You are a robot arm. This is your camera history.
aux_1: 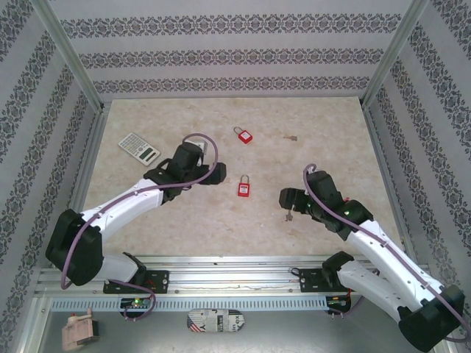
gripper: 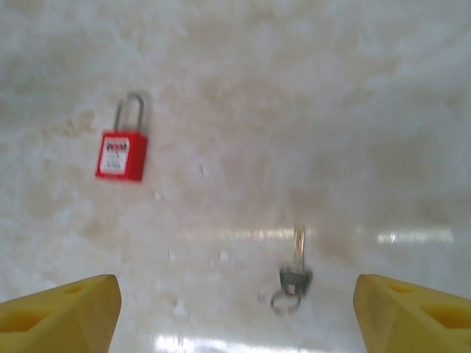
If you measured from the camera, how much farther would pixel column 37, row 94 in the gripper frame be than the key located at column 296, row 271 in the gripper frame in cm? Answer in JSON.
{"estimate_cm": 12.5}
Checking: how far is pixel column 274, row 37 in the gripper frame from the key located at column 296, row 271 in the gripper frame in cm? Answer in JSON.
{"estimate_cm": 19.8}
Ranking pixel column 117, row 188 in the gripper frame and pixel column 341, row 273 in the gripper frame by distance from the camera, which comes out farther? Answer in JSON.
{"estimate": "pixel column 117, row 188 in the gripper frame"}
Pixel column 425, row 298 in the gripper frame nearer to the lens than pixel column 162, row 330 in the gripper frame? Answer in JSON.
{"estimate": true}
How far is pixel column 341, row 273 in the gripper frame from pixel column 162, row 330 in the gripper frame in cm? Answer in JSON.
{"estimate_cm": 15.1}
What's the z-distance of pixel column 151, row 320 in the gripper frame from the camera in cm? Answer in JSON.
{"estimate_cm": 24.3}
